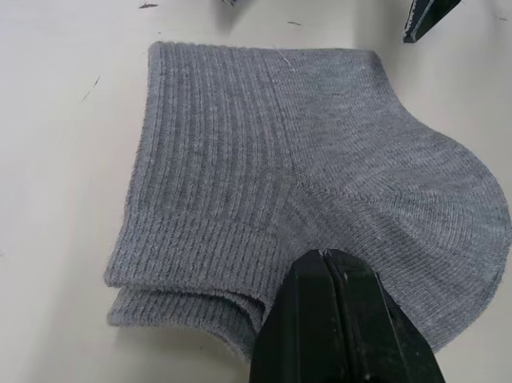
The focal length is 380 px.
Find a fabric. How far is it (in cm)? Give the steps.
Location: (277, 155)
Edges: (126, 198), (507, 211)
Apparent size = √((507 - 126)² + (211 - 198)²) = 381 px
Actual size ≈ 10.4 cm
Depth = focal length × actual size / apparent size = 380 × 10.4 / 381 = 10.4 cm
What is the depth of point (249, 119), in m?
0.110
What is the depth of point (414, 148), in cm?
11.3
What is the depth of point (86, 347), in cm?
9.1
